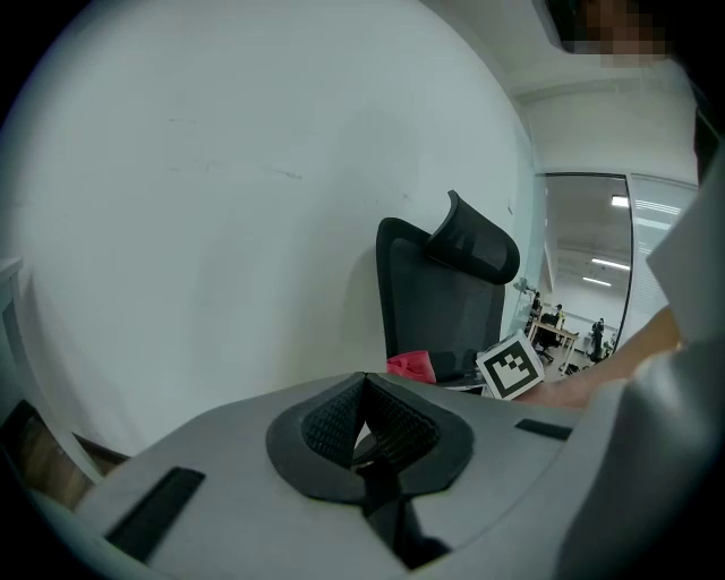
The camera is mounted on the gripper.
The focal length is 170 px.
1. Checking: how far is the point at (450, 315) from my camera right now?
38.8 centimetres
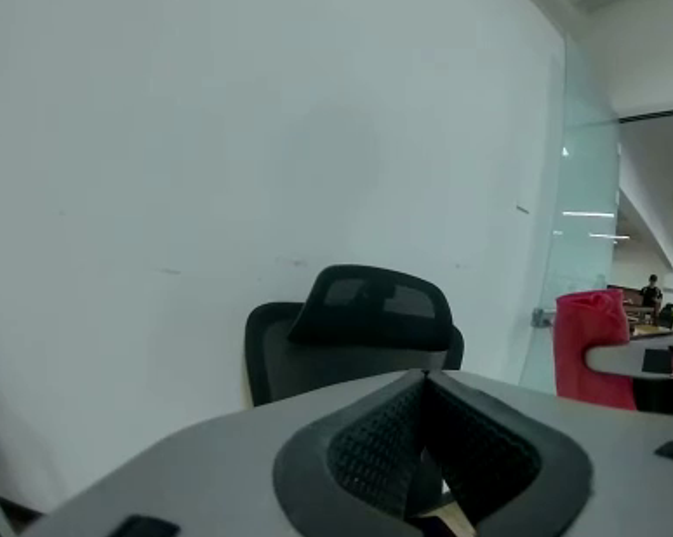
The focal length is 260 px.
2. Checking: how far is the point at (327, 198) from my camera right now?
63.3 centimetres
